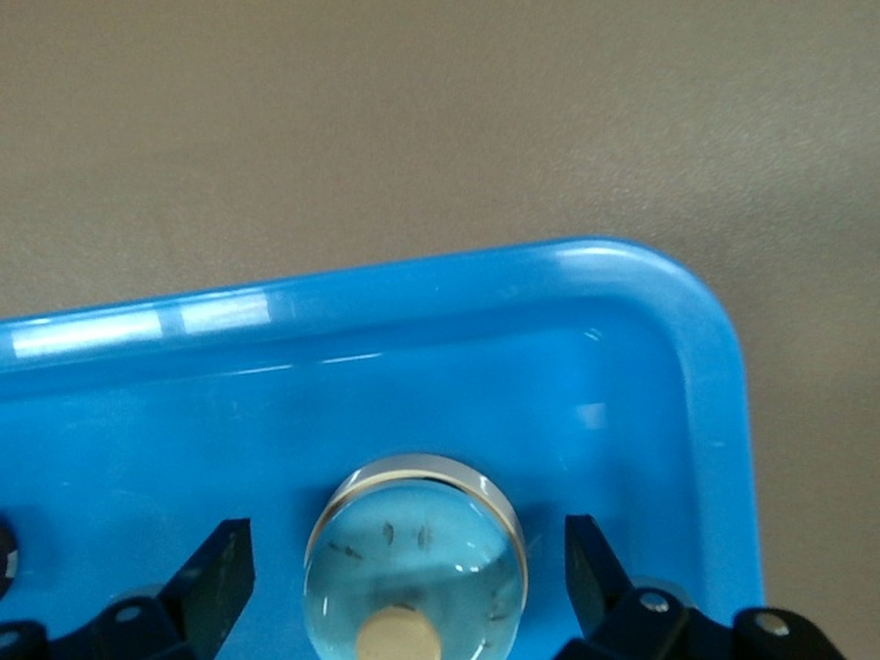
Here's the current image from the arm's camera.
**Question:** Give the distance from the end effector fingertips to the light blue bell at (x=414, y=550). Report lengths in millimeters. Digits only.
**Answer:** 34

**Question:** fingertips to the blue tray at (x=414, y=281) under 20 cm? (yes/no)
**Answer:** Yes.

